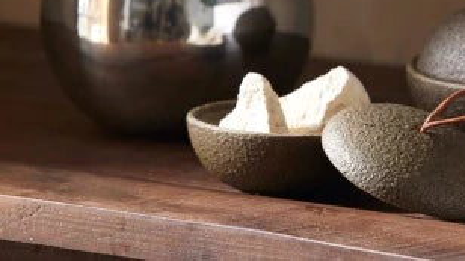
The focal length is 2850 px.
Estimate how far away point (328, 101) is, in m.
1.68
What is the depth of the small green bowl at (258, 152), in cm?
164.0
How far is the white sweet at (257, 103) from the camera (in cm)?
166.3
